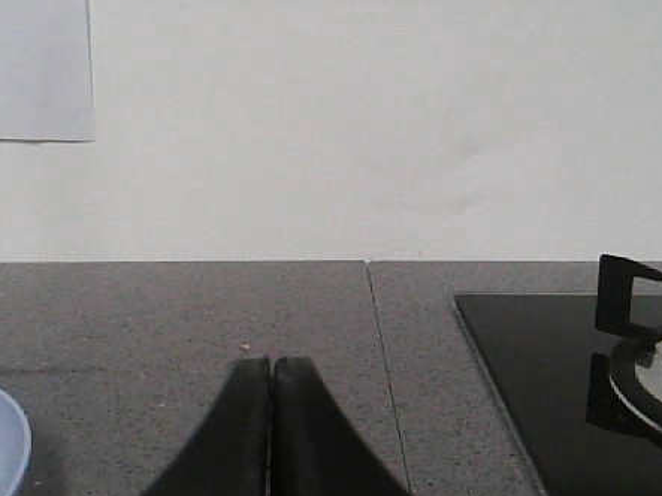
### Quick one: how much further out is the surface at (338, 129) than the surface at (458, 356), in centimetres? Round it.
17 centimeters

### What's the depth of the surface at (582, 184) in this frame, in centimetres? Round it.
68 centimeters

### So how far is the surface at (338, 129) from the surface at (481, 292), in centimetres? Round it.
19 centimeters

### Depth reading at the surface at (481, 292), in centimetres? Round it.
61 centimeters

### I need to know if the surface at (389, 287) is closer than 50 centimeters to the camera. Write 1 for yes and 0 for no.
0

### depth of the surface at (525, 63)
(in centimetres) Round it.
65 centimeters

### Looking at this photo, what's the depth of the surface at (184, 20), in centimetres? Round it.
63 centimeters

